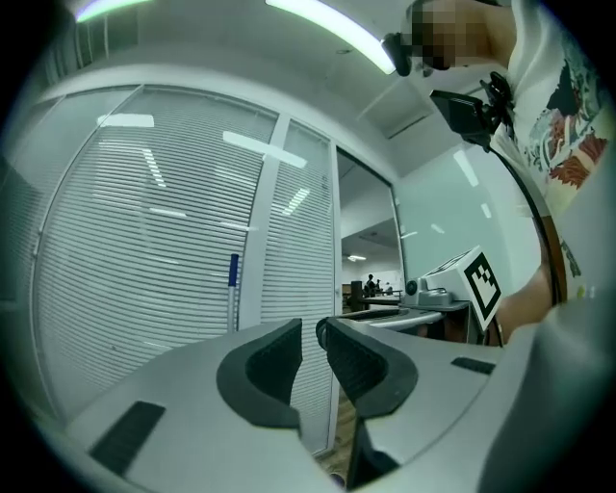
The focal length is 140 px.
> i need the depth for the surface at [382, 179]
I need it in inches. A rough figure will do.
59 in.
> Distance from camera: which is greater, the surface at [410, 128] or the surface at [191, 316]?
The surface at [410, 128].
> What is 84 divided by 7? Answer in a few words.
It is 12
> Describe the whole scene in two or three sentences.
This is a wide fisheye view of an indoor room that looks like an office, with a dark two-fingered gripper in the foreground. Glass panels with horizontal blinds fill the left side, and an opening near the middle shows another room beyond. On the right, a person in a patterned white top is close to the camera, near a white device with a black-and-white square marker.
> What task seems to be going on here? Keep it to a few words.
Possibly setting up or testing hand-held grippers
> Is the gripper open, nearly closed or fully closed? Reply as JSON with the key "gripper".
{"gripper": "nearly closed"}
> i need the depth for the surface at [257, 244]
I need it in inches. A rough figure will do.
25 in.
> Is the surface at [327, 178] in front of the spot at pixel [231, 290], as seen from the camera? (Y/N)
N.
